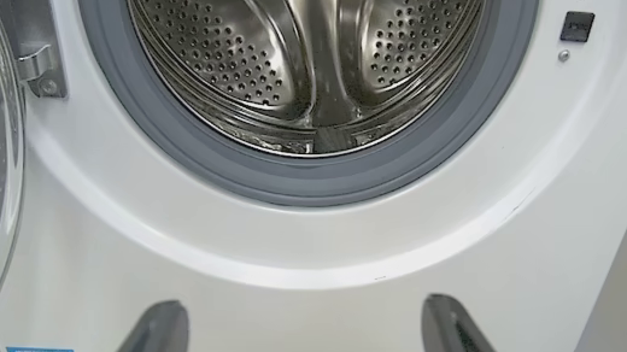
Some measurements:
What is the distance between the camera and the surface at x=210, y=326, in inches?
21.0 inches
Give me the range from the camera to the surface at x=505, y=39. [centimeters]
43.3 centimeters
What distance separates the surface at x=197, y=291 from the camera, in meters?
0.512 meters
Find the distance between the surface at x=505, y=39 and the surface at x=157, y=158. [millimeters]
277 millimeters
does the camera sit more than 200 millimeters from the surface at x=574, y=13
yes
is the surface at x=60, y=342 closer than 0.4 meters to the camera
no
